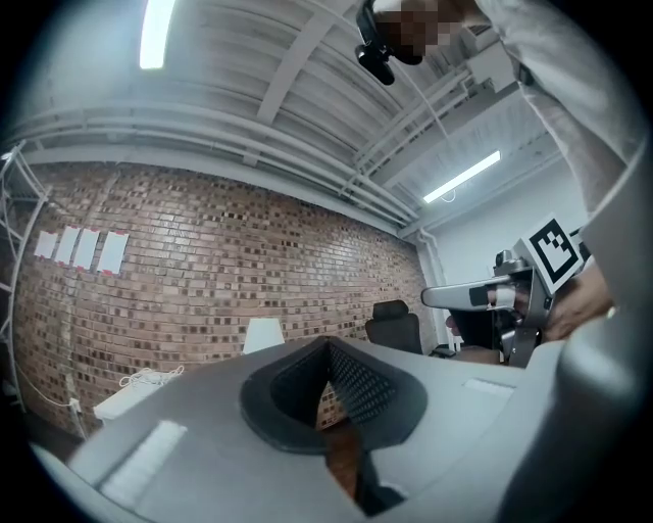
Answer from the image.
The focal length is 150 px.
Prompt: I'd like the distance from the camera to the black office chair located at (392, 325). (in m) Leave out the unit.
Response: 1.335

